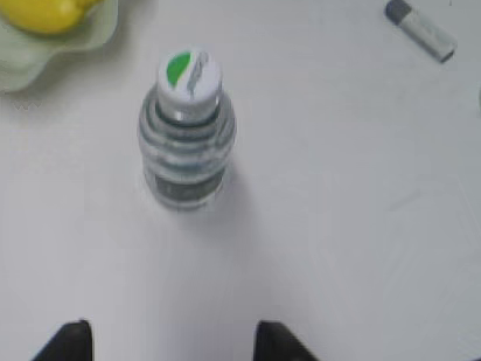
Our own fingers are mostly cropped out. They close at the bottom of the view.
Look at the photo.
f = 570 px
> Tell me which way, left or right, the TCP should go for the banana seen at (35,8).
Left
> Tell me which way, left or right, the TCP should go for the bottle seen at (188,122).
Right
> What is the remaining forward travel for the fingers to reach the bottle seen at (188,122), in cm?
18.9 centimetres
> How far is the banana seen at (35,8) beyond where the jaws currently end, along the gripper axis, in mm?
361 millimetres
